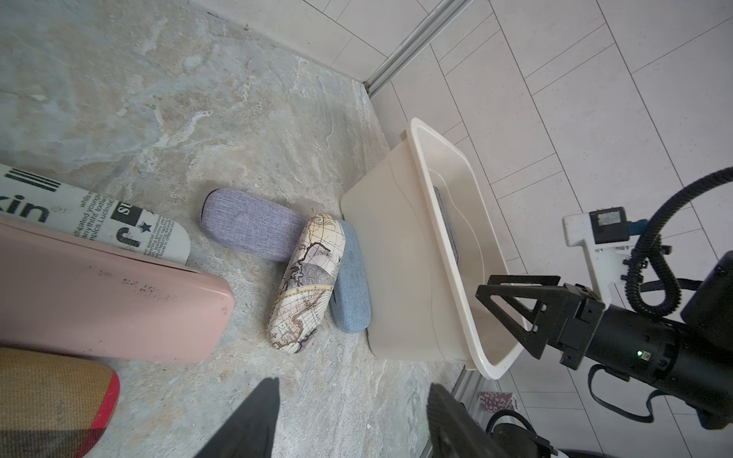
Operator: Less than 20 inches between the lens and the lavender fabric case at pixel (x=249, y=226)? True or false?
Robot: true
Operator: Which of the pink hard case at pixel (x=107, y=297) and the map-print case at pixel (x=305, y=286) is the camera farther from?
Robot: map-print case
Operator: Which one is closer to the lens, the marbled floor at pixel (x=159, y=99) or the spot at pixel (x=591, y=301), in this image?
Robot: spot at pixel (x=591, y=301)
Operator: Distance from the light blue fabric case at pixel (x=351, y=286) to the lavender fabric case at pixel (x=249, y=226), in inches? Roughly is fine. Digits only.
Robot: 6
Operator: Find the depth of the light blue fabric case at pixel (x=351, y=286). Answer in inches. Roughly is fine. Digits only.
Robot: 14
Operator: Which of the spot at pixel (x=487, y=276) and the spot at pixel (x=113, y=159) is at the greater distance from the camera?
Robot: spot at pixel (x=487, y=276)
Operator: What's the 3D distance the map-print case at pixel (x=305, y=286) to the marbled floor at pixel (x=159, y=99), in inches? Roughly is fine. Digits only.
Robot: 10
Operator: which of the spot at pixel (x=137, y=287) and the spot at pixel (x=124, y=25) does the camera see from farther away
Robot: spot at pixel (x=124, y=25)
